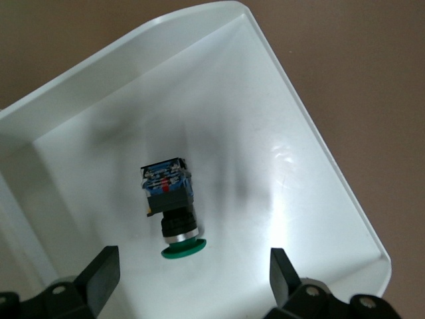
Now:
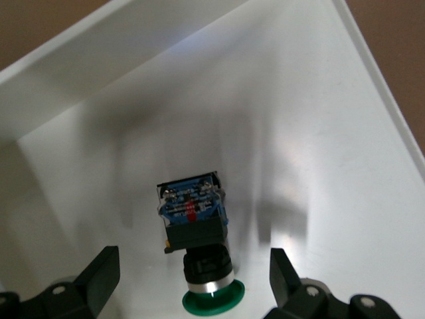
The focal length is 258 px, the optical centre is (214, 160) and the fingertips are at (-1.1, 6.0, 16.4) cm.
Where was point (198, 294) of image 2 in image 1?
[172, 244]
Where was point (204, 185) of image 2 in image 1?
[174, 166]
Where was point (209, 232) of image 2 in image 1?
[178, 199]
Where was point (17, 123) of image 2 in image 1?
[35, 129]
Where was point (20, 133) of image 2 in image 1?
[35, 136]
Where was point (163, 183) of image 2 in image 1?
[145, 166]
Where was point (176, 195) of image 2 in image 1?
[154, 174]
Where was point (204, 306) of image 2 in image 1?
[175, 250]
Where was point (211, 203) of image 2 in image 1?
[179, 178]
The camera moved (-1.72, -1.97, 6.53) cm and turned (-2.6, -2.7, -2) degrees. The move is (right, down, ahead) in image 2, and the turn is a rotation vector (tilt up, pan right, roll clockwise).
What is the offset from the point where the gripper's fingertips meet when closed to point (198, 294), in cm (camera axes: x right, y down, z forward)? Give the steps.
Match in image 1: (172, 244)
Lens distortion: small
Without the rotation = (172, 244) rotated by (2.6, 2.7, 2) degrees = (182, 229)
Shift in y = 229 - 294 = -65 px
Pixels from centre = 229 - 160 = 69 px
Depth = (focal length * move down - pixels from centre * move ahead) / shift = (258 * (-1.97) - 69 * 6.53) / (-65) = (-508.26 - 450.57) / (-65) = -958.83 / (-65) = 14.8 cm
Right of the camera = (x - centre x) * depth / focal length = (198 - 214) * 14.8 / 258 = -0.9 cm
Down from the camera = (y - centre y) * depth / focal length = (294 - 160) * 14.8 / 258 = 7.7 cm
From the fingertips = (right, down, depth) - fingertips = (-0.9, 7.7, 14.8) - (-1.1, 6.0, 16.4) = (0.2, 1.7, -1.6) cm
Would the fingertips close on that exact spot? maybe
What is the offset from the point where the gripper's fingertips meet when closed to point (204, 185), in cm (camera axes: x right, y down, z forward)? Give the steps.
Match in image 1: (174, 166)
Lens distortion: small
Without the rotation = (174, 166) rotated by (2.6, 2.7, 2) degrees = (186, 153)
Shift in y = 153 - 185 = -32 px
Pixels from centre = 153 - 160 = -7 px
Depth = (focal length * move down - pixels from centre * move ahead) / shift = (258 * (-1.97) - (-7) * 6.53) / (-32) = (-508.26 - (-45.71)) / (-32) = -462.55 / (-32) = 14.5 cm
Right of the camera = (x - centre x) * depth / focal length = (204 - 214) * 14.5 / 258 = -0.6 cm
Down from the camera = (y - centre y) * depth / focal length = (185 - 160) * 14.5 / 258 = 1.4 cm
From the fingertips = (right, down, depth) - fingertips = (-0.6, 1.4, 14.5) - (-1.1, 6.0, 16.4) = (0.5, -4.6, -1.9) cm
Would the fingertips close on that exact spot? no
